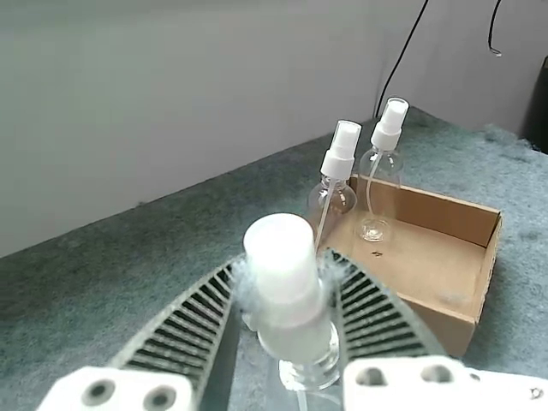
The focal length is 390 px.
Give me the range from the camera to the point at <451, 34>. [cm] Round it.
It's 71 centimetres away.
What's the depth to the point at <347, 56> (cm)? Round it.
Close to 58 centimetres.
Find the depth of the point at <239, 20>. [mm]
Roughly 445 millimetres.
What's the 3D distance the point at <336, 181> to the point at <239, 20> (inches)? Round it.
Somewhere around 10 inches.
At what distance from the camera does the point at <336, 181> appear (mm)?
I'd estimate 303 millimetres.
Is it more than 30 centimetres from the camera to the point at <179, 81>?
Yes
